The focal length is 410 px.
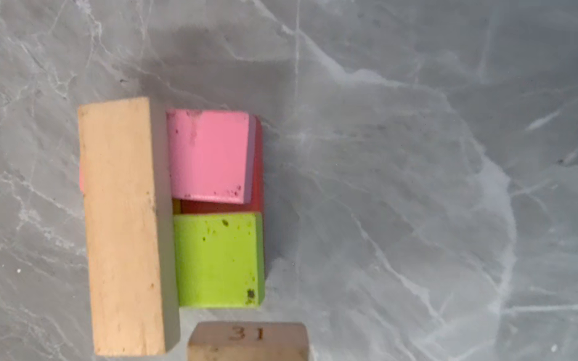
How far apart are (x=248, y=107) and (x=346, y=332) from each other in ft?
0.302

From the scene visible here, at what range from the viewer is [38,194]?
6.86 inches

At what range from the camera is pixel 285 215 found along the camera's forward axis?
0.165 metres

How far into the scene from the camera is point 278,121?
168 mm

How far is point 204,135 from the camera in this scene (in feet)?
0.450

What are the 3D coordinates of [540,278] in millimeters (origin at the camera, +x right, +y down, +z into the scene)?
(90, 34, 157)

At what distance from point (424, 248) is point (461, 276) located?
0.016 meters

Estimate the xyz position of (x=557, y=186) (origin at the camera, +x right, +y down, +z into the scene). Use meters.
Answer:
(0.095, 0.003, 0.159)

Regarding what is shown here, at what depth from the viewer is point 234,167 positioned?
136 millimetres

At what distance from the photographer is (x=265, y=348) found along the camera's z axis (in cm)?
7.9

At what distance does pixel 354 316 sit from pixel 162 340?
76mm

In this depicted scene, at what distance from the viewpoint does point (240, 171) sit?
0.135m

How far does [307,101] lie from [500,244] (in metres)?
0.087

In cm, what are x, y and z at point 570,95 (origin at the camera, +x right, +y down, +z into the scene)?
(9.8, -2.7, 16.0)

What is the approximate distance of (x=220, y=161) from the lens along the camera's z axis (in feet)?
0.447

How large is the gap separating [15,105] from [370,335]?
17.7 centimetres

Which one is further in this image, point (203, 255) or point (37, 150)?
point (37, 150)

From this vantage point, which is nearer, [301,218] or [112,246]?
[112,246]

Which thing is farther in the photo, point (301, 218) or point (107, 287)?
point (301, 218)

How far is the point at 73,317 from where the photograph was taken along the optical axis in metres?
0.169
